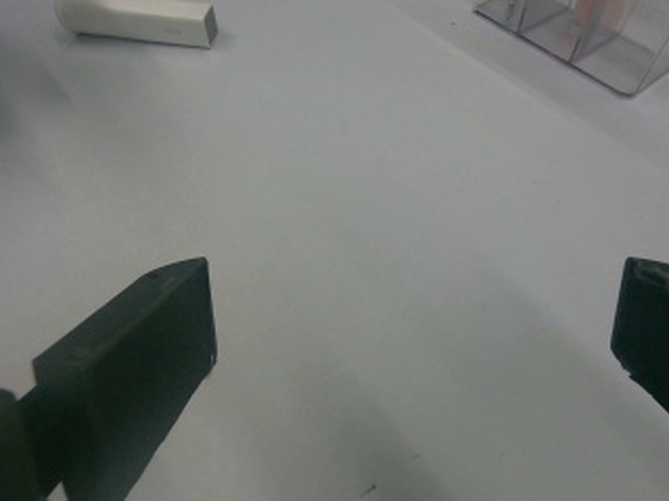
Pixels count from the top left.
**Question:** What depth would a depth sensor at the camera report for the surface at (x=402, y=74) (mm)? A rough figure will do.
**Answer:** 271 mm.

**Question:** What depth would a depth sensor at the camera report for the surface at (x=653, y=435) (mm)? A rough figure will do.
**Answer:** 149 mm.

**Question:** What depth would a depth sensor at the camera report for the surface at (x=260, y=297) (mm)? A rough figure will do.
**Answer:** 187 mm.

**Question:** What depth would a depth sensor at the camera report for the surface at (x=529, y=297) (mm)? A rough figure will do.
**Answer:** 182 mm.

